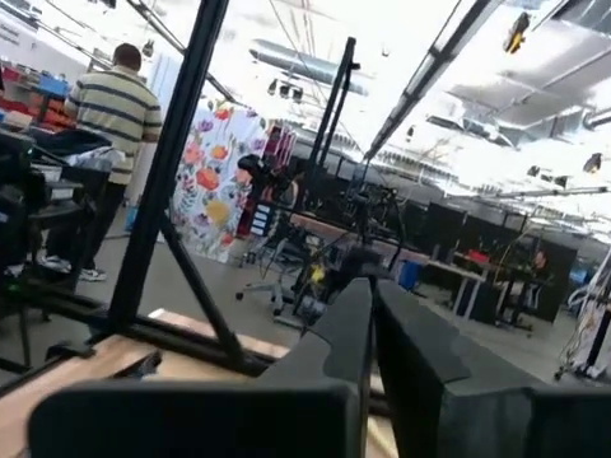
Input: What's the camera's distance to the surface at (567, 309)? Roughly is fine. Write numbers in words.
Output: seventeen feet
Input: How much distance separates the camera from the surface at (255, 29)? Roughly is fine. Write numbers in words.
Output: seventeen feet
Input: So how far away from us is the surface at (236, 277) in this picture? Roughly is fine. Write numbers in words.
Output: fifteen feet
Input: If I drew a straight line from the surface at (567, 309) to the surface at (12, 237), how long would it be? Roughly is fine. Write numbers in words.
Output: twenty feet
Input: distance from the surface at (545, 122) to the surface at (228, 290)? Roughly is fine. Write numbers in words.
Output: fifteen feet
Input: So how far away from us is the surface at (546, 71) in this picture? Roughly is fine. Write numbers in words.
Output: thirteen feet
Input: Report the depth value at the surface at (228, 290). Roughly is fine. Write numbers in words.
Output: thirteen feet
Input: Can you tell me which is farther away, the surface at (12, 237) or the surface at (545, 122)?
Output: the surface at (545, 122)
